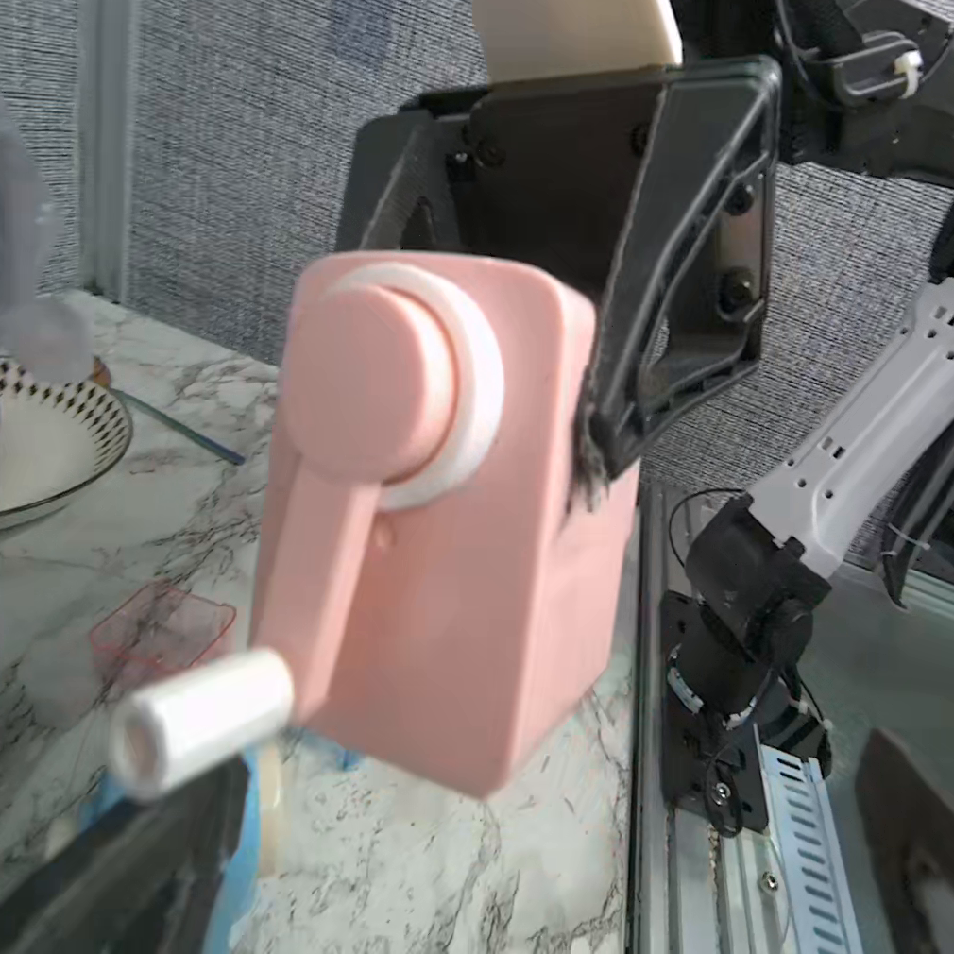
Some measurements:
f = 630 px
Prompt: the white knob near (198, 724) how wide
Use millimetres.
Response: Roughly 12 mm.

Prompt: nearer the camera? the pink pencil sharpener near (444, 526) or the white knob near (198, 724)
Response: The white knob.

